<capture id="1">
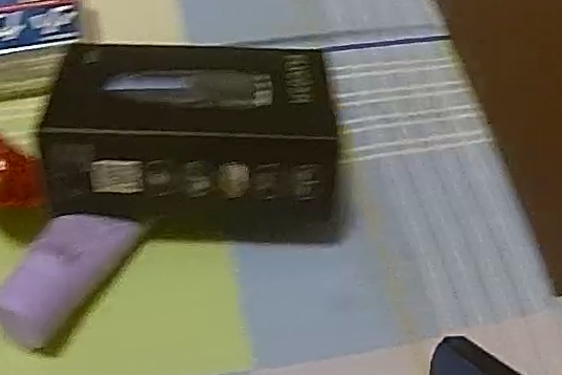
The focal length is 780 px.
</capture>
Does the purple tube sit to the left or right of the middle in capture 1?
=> left
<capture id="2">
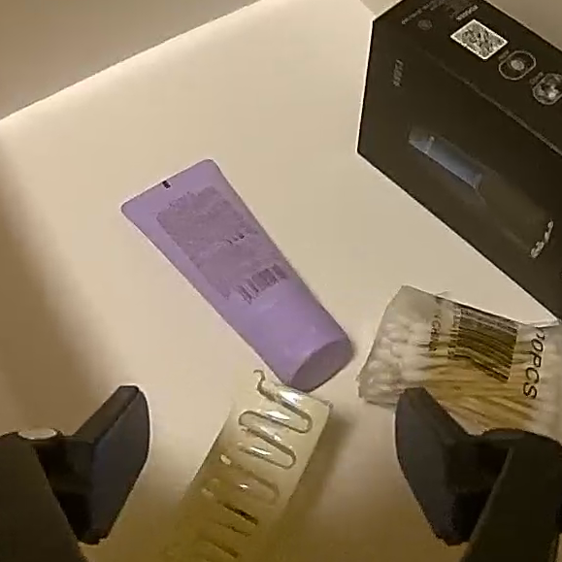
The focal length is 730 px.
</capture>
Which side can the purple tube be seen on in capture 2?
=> left
